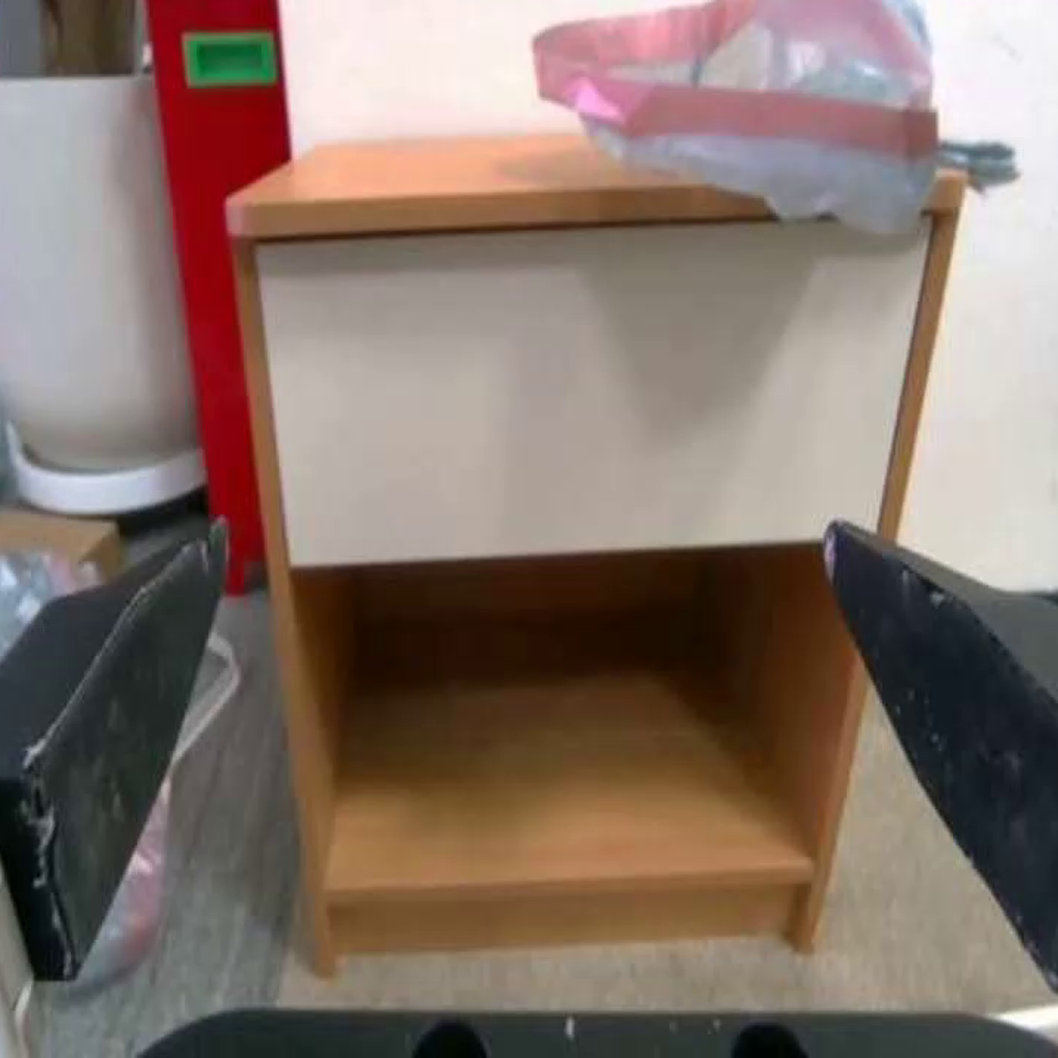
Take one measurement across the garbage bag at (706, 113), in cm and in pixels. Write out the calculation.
Actual size ≈ 15.2 cm
Edge pixels: (574, 113), (936, 113)
Size in the image = 936 - 574 = 362 px
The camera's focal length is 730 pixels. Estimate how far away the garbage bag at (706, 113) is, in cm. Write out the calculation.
Distance = focal length × actual size / size in the image = 730 × 15.2 / 362 = 30.7 cm
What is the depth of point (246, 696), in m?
0.815
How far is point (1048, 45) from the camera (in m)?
0.654
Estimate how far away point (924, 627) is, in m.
0.097
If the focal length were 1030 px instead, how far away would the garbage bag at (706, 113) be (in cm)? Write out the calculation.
Distance = focal length × actual size / size in the image = 1030 × 15.2 / 362 = 43.2 cm
